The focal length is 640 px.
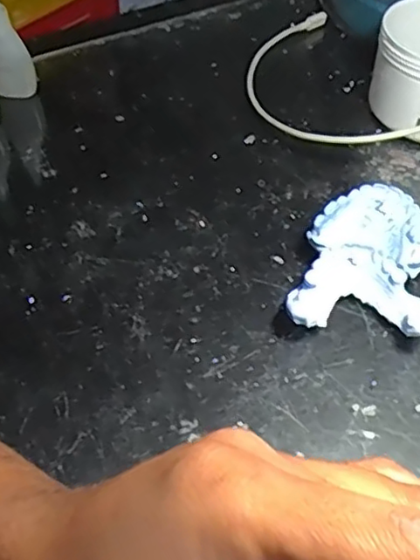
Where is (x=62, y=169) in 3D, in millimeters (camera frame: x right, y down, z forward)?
(-94, -70, 401)

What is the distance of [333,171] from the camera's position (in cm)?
39.6

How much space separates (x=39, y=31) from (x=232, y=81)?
222 millimetres

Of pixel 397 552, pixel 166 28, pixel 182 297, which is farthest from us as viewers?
pixel 166 28

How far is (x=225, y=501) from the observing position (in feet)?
0.468

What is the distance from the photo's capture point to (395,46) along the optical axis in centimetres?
38.4

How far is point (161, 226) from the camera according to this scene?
0.366 meters

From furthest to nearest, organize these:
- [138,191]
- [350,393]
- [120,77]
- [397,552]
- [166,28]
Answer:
[166,28]
[120,77]
[138,191]
[350,393]
[397,552]

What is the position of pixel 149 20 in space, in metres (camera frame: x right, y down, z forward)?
(-0.050, -0.214, 0.512)

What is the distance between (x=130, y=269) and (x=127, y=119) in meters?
0.134

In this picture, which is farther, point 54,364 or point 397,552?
point 54,364

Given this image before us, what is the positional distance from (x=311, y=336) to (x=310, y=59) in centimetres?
25.7

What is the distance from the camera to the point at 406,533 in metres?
0.132

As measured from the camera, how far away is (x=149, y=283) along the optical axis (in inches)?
13.34

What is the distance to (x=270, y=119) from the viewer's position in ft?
1.386

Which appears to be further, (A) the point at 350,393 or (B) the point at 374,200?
(B) the point at 374,200

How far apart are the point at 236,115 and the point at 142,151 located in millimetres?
68

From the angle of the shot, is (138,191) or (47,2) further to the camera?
(47,2)

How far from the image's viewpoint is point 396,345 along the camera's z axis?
316 mm

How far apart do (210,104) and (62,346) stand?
0.694 ft

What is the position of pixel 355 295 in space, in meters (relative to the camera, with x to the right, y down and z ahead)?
(0.074, 0.008, 0.327)

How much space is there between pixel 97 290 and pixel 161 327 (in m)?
0.043

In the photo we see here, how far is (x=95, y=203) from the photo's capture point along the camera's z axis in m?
0.377
